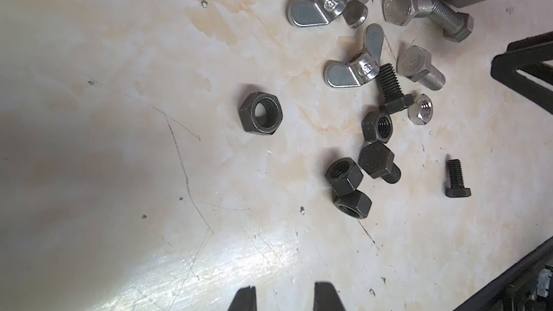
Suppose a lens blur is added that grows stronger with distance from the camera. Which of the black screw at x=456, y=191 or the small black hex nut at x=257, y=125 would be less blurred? the small black hex nut
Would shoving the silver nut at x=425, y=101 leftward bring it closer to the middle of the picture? yes
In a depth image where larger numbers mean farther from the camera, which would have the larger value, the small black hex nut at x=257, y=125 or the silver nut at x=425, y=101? the silver nut
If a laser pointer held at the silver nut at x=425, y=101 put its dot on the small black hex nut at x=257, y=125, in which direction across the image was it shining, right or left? left
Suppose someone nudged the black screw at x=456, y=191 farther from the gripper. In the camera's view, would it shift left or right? right
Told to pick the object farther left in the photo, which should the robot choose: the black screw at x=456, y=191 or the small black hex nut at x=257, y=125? the small black hex nut
